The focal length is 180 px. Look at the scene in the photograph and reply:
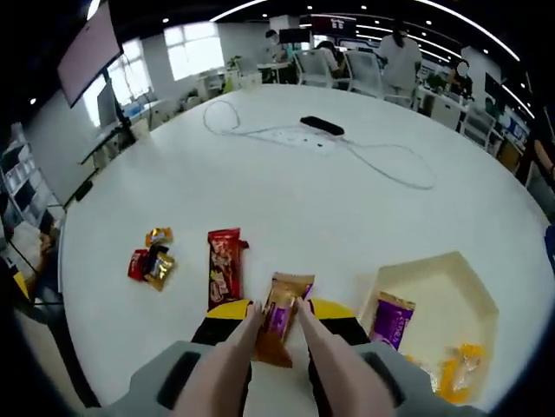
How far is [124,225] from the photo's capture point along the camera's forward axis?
0.239 meters

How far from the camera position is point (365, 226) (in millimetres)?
202

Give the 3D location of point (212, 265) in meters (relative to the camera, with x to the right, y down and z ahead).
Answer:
(-0.063, 0.046, 0.157)

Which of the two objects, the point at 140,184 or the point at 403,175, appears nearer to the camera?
the point at 403,175

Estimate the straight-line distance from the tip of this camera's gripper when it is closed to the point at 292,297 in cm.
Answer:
1.5

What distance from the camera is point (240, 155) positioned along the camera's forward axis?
326mm

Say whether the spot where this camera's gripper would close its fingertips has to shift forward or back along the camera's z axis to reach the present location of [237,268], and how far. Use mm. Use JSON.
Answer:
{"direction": "forward", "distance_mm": 31}

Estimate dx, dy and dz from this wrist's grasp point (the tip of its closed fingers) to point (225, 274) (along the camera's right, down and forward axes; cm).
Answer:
(-5.9, -0.5, 2.2)

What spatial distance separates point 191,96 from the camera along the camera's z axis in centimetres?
363.3

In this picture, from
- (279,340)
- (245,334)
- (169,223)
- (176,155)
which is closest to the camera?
(245,334)

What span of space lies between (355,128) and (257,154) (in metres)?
0.248

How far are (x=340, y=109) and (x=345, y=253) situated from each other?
485mm

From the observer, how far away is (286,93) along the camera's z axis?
650mm

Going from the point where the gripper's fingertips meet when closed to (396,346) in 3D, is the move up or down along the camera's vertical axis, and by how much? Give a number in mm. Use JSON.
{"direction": "down", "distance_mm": 48}

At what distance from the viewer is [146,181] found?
31.9 cm

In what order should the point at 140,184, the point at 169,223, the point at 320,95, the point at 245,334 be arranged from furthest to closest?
the point at 320,95 > the point at 140,184 > the point at 169,223 > the point at 245,334

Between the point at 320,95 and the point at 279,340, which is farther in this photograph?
the point at 320,95

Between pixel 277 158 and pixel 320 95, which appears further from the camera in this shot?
pixel 320 95

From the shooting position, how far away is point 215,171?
299 mm

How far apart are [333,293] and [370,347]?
0.361 feet

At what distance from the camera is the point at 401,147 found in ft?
1.041

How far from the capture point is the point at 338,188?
0.808 feet

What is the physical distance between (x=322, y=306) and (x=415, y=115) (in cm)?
78.4

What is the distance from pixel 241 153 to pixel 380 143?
28.6 centimetres

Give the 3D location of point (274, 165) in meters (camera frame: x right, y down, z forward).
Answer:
(-0.010, -0.081, 0.293)

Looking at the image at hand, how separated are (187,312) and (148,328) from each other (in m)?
0.060

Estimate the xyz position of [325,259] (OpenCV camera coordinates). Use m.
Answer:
(0.046, 0.045, 0.181)
